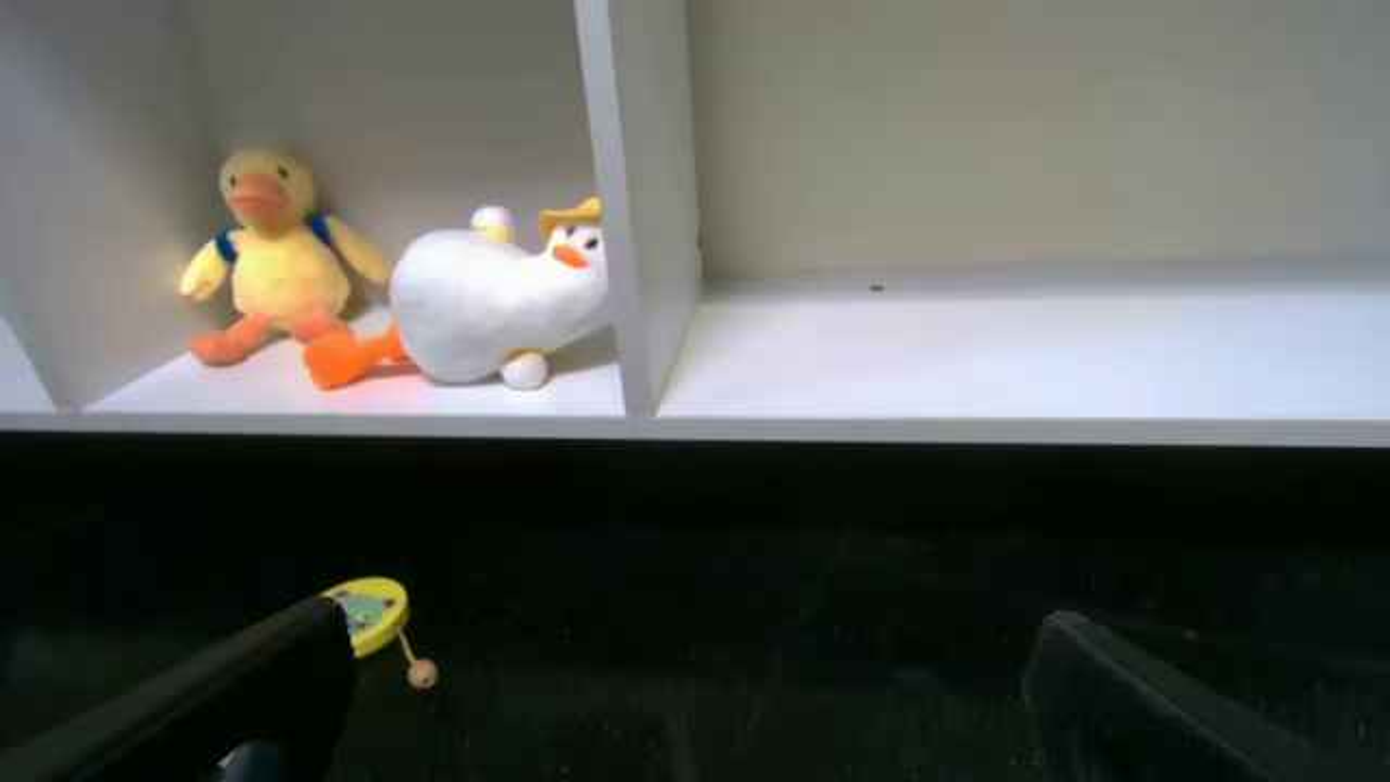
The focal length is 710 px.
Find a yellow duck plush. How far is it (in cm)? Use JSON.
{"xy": [276, 257], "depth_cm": 41.7}
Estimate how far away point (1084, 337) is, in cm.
35.6
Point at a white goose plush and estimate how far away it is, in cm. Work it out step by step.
Position in the image: (494, 305)
Edges: (448, 230), (461, 384)
Span in the image = sqrt((461 - 448)^2 + (384 - 230)^2) = 155 px
True span: about 7.6 cm
Distance = focal length * true span / span in the image = 710 * 7.6 / 155 = 34.8 cm
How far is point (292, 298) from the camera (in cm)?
41.9
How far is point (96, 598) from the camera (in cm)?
38.6
